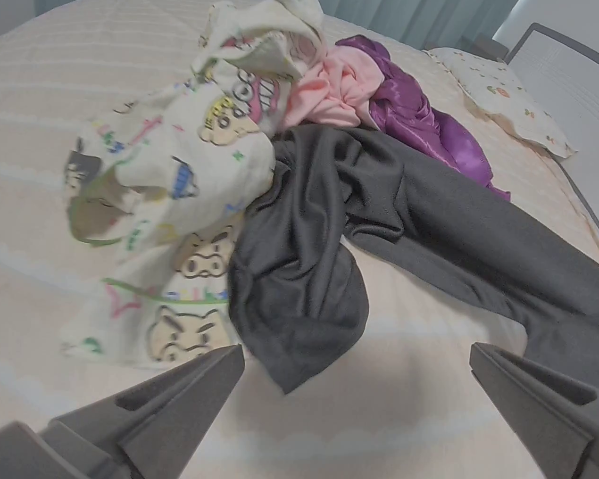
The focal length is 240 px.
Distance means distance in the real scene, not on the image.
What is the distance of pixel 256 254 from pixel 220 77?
0.417ft

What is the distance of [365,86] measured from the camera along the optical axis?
21.4 centimetres

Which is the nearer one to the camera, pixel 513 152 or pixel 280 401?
pixel 280 401

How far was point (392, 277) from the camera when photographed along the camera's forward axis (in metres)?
0.189

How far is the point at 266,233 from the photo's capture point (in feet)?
0.542

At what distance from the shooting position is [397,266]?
19.6 cm

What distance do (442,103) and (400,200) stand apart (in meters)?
0.476

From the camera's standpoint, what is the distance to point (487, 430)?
0.124m

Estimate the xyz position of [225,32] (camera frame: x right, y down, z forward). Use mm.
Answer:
(-72, -171, 168)

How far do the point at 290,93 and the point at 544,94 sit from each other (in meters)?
1.103

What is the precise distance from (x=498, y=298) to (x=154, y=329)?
254 mm

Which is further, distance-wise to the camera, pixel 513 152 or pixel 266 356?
pixel 513 152

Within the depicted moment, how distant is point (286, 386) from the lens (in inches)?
5.18

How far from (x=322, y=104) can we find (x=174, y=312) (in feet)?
0.683

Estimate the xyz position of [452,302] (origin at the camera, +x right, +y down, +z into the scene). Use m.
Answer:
(0.133, 0.058, 0.185)

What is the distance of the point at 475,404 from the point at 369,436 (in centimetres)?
9.4

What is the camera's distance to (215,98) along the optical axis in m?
0.154

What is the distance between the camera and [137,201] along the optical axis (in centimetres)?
15.3

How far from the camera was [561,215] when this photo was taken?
355mm

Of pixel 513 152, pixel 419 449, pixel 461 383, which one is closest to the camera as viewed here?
pixel 419 449

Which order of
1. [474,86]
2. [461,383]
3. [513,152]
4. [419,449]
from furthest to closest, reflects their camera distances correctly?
[474,86], [513,152], [461,383], [419,449]

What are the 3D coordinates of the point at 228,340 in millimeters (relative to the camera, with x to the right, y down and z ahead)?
(-44, 60, 142)

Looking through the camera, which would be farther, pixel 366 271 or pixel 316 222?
pixel 366 271
